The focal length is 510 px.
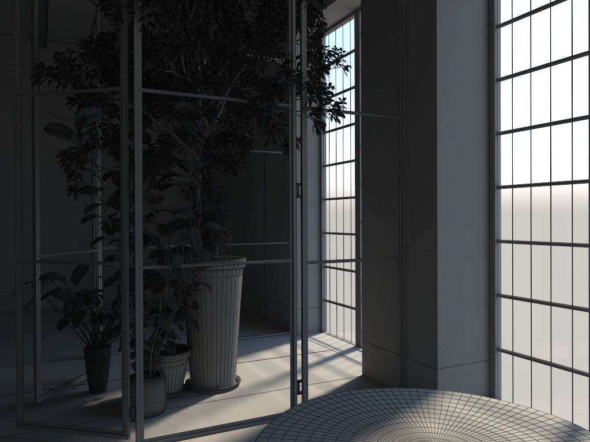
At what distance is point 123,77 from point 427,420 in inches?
105

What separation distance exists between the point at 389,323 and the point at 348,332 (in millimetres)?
1696

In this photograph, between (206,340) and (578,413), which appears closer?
(578,413)

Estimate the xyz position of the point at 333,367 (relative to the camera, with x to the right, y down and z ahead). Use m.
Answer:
(0.37, 1.41, 4.92)

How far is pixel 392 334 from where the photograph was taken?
4.29m

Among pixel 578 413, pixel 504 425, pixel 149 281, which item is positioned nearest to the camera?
pixel 504 425

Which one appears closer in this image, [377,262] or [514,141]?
[514,141]

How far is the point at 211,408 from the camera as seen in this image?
387 cm

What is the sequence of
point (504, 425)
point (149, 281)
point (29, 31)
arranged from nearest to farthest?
point (504, 425) → point (149, 281) → point (29, 31)

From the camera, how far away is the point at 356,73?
5.70 metres

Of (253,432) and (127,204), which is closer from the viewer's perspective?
(127,204)

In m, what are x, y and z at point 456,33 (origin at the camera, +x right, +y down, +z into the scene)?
(1.23, -1.42, 3.87)

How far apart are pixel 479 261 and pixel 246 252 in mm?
4422

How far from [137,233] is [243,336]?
3.34 m

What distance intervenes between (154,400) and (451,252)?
2447mm

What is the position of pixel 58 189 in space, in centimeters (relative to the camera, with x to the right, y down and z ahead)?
(-385, -51, 831)

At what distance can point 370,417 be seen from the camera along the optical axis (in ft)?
8.97

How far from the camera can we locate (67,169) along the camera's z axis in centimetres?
398

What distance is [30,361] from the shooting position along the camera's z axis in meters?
5.19

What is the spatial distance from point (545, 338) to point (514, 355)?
322 mm

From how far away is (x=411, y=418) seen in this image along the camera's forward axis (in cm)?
273

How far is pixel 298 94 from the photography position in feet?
15.0

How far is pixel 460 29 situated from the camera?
153 inches
